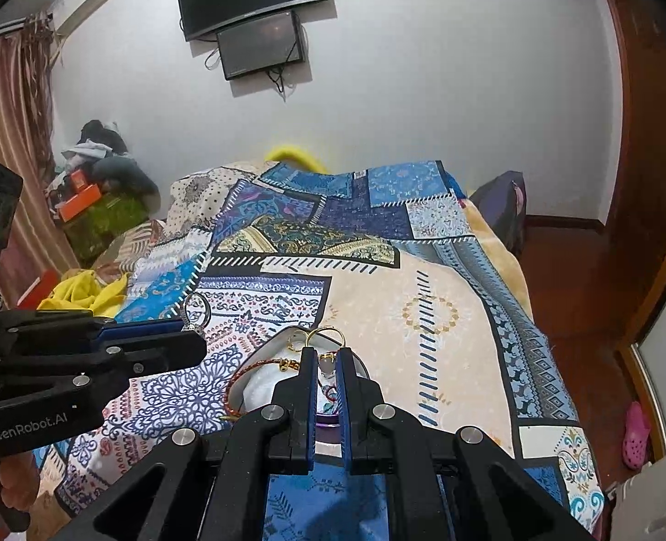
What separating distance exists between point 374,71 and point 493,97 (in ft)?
1.968

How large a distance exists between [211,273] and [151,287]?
0.093 metres

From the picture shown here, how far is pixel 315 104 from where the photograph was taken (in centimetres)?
120.5

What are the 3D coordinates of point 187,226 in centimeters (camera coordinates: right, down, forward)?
(-32.3, -10.2, 57.3)

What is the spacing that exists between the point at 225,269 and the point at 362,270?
0.553 feet

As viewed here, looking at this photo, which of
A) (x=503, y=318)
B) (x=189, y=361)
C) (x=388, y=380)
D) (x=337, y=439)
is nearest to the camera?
(x=189, y=361)

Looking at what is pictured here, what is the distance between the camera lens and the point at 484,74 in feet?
3.242

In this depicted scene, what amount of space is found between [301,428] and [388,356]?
0.533 feet

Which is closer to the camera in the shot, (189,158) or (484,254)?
(484,254)

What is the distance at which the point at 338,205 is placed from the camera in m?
0.684

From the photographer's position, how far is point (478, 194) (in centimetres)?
126.8

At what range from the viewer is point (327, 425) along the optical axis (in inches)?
6.07

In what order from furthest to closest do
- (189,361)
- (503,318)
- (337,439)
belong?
(503,318) > (337,439) > (189,361)

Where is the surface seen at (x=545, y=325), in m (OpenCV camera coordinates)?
(0.857, 0.202, 0.889)

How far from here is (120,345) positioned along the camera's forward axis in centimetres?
9.6

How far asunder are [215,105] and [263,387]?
1510mm

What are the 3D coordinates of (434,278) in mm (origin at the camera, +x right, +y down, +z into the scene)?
(113, 8, 304)

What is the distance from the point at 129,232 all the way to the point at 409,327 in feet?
4.099

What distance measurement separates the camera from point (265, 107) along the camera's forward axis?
122.2 cm

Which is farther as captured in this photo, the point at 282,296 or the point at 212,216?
the point at 212,216

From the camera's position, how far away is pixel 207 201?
57.5cm

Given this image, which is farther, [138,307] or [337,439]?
[138,307]

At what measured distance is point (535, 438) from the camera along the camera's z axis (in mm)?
134
